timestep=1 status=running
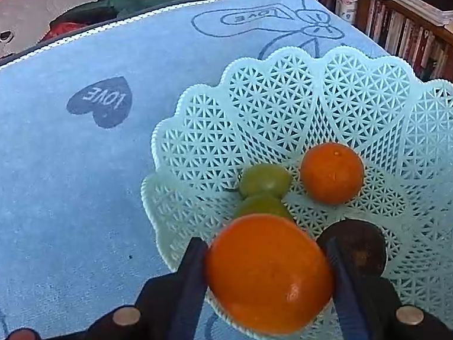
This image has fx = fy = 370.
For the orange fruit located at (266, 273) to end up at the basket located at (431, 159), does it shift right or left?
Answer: right
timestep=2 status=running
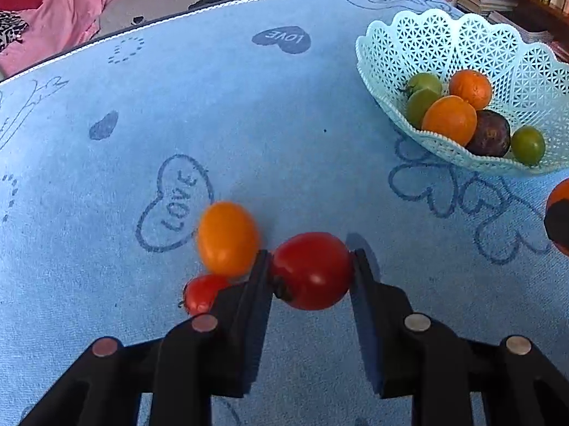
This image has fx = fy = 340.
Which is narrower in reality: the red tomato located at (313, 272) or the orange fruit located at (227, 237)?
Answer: the red tomato
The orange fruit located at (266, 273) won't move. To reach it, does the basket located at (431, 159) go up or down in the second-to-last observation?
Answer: down
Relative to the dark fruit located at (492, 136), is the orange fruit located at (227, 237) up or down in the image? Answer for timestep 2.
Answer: down
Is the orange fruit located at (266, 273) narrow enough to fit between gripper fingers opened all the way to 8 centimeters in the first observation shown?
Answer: yes
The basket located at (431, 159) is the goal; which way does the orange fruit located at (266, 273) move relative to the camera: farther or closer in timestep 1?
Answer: farther
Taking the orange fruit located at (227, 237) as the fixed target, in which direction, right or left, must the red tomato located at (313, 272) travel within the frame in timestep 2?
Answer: left
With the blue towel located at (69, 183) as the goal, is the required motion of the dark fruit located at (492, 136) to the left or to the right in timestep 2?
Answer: left
